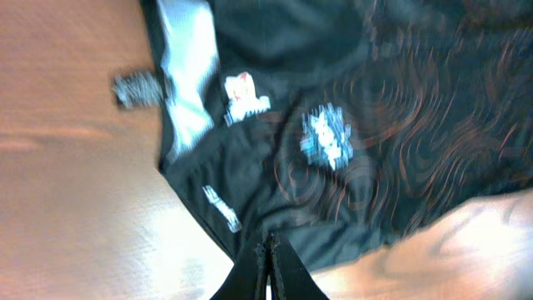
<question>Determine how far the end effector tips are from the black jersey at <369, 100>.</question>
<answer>286 mm</answer>
